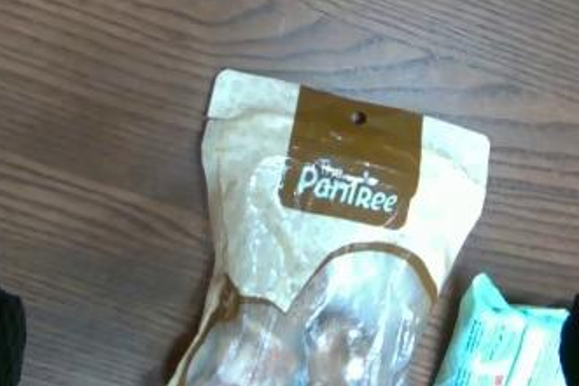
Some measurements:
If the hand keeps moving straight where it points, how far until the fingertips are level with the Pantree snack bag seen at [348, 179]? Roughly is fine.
Around 169 millimetres to go.

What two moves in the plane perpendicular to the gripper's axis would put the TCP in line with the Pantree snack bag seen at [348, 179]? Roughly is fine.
It's 31 millimetres to the right and 80 millimetres down in the gripper's frame.

